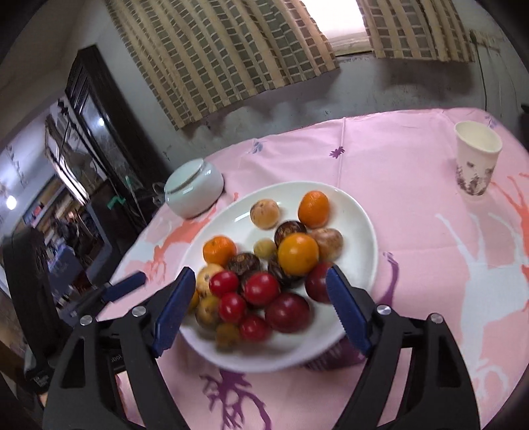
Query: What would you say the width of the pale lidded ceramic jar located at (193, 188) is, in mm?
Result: 133
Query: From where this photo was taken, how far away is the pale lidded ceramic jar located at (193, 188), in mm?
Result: 382
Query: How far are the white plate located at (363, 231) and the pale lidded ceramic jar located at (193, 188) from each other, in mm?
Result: 314
